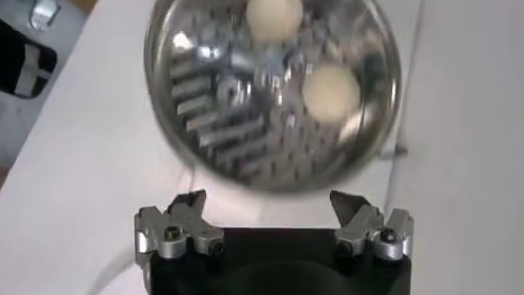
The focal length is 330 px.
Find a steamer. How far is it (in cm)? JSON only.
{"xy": [181, 99], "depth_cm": 39.7}
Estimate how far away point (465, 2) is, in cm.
72.9
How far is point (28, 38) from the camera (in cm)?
93.2
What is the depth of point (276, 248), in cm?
15.4
